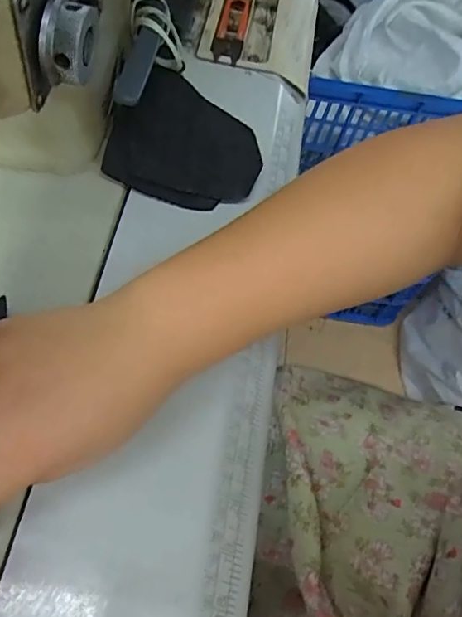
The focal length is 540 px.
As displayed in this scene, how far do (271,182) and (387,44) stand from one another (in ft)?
1.534

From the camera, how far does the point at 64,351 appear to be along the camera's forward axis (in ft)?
0.803

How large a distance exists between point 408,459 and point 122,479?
0.889ft

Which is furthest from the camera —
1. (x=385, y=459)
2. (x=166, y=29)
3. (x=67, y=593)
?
(x=385, y=459)

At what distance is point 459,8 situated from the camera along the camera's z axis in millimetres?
778

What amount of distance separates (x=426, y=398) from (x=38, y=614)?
954mm

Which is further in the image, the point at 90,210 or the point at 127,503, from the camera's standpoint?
the point at 90,210

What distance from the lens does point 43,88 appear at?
0.814 feet

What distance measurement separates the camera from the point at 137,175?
37.4 centimetres

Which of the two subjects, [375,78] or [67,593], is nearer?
[67,593]

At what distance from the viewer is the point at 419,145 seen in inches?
11.90

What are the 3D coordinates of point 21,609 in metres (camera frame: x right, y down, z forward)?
(-0.099, 0.141, 0.256)

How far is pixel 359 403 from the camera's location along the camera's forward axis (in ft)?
1.635

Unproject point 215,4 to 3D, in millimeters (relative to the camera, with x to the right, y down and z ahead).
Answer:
(-14, -275, 478)

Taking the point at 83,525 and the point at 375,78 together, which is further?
the point at 375,78

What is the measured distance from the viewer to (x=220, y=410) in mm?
315

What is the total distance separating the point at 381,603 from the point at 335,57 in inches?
27.77

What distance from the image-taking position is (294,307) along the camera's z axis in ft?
0.908

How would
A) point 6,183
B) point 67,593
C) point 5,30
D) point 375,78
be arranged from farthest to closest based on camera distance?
point 375,78 > point 6,183 > point 67,593 > point 5,30

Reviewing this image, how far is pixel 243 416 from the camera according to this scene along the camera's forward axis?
32.7cm

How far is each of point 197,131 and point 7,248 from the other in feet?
0.541

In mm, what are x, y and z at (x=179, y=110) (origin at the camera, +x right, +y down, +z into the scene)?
(-40, -153, 410)

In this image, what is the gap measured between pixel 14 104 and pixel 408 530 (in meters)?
0.392
